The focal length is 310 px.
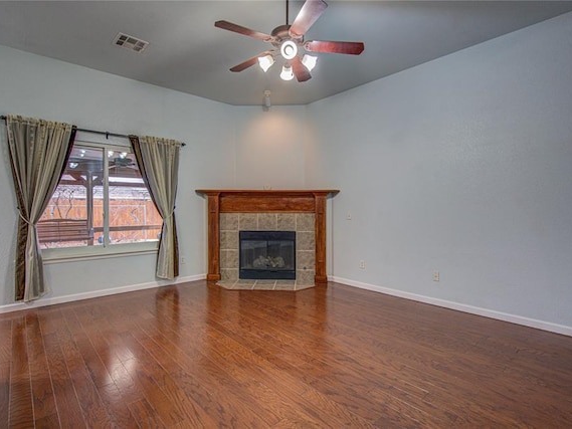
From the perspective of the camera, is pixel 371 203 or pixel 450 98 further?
pixel 371 203

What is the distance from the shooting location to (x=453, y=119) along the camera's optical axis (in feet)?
11.9

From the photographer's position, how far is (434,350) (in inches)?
103

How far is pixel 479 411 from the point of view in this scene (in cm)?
183

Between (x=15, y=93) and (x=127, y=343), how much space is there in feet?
10.4

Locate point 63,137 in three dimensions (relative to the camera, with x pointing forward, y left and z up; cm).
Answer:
(377, 273, 95)

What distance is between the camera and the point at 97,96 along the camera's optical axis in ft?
13.4

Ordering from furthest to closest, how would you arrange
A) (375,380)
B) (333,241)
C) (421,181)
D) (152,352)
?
(333,241) → (421,181) → (152,352) → (375,380)

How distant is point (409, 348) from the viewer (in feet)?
8.67

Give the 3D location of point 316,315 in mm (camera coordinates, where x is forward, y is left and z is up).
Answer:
(3421, -337, -1133)

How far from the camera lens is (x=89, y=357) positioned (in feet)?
8.16

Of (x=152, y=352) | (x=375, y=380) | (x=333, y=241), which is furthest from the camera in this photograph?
(x=333, y=241)

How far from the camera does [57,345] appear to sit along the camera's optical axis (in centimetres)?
271

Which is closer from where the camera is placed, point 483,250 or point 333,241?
point 483,250

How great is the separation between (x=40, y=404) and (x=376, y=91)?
15.6 ft

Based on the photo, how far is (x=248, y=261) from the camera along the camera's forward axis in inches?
204

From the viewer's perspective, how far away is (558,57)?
2.92m

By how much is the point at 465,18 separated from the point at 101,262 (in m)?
5.08

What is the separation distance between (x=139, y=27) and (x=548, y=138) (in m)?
4.21

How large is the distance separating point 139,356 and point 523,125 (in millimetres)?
4222

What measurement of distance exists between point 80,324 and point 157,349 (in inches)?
46.1

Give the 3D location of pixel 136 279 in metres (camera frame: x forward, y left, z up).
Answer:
(4.48, 2.18, -0.95)

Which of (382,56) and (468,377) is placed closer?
(468,377)
